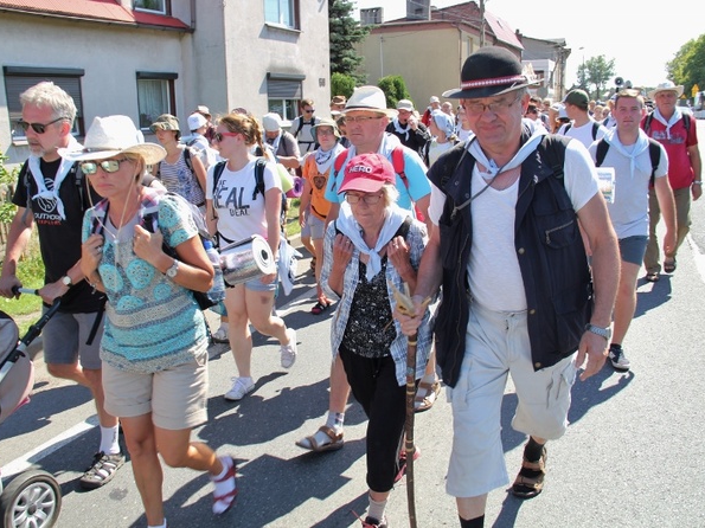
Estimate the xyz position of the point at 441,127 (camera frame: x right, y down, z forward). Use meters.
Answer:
(1.70, -2.62, 12.60)

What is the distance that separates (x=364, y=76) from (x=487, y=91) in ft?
103

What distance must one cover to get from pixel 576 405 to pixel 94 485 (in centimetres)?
311

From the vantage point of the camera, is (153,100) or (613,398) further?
(153,100)

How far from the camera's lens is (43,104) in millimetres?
3446

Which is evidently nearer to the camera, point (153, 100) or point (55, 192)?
point (55, 192)

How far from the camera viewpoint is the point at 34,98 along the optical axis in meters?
3.44

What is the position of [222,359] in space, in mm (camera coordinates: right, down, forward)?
(-1117, 817, 5608)

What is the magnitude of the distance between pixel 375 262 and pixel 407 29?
138 feet

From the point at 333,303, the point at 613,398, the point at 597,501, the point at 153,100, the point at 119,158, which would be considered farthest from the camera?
the point at 153,100

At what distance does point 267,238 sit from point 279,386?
1159mm

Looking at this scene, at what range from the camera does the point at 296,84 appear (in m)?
18.8

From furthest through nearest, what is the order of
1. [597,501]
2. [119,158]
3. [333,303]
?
1. [333,303]
2. [597,501]
3. [119,158]

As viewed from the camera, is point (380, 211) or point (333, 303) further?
point (333, 303)

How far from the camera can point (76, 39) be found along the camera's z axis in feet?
40.9

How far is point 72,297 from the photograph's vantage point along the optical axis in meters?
3.65

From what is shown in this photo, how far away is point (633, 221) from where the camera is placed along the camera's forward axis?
5143 mm

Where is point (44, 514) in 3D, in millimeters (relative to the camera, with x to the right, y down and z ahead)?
(-1490, 1212, 3156)

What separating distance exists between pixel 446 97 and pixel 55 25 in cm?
1142

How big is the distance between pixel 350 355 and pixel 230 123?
2044mm

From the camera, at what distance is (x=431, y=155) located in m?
12.0

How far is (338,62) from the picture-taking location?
30963mm

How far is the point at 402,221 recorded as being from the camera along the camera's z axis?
326cm
